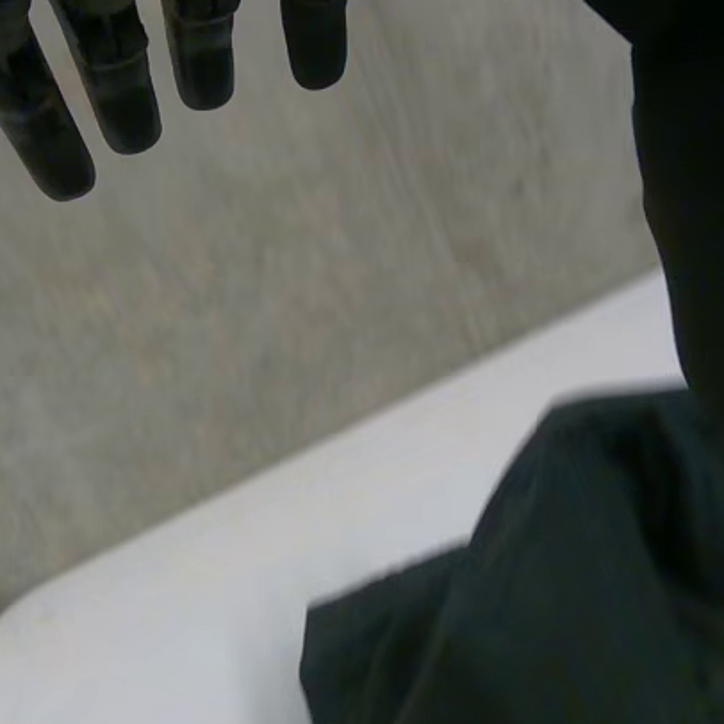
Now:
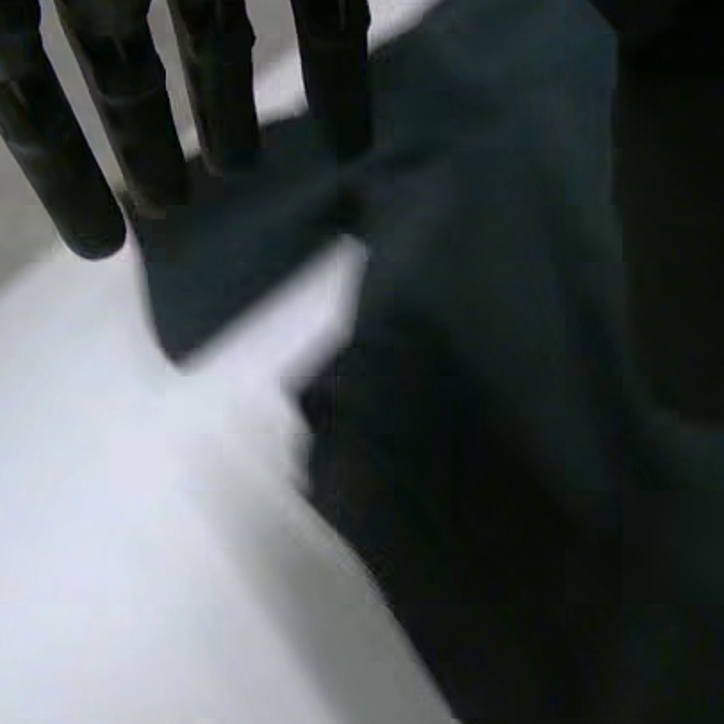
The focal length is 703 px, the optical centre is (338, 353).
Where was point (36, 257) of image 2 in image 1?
[305, 426]
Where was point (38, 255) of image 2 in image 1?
[307, 425]
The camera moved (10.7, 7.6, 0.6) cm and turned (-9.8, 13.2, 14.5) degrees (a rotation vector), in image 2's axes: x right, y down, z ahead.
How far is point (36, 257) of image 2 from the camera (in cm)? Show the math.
In image 1: (305, 426)
Lens distortion: small
Without the rotation = (305, 426) rotated by (9.8, -13.2, -14.5) degrees = (145, 334)
Shift in x = 145 - 36 = 109 px
Pixels from centre = 145 - 338 = -193 px
Depth = (focal length * move right - pixels from centre * move ahead) / shift = (703 * 10.7 - (-193) * 0.6) / 109 = (7522.1 - (-115.8)) / 109 = 7637.9 / 109 = 70.1 cm
